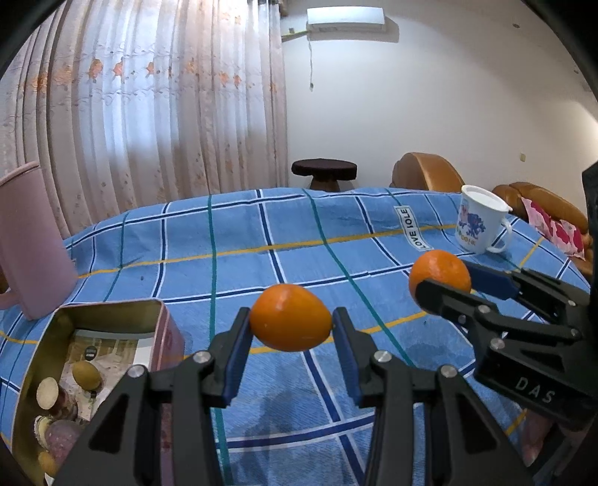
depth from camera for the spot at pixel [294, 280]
Close to 25.8 cm.
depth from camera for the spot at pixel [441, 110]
Close to 174.6 cm.
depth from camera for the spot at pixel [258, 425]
Close to 12.2 cm.
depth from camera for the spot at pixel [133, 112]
Close to 73.6 cm.
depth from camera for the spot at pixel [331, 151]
Close to 229.2 cm.
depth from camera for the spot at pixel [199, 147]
Close to 114.2 cm.
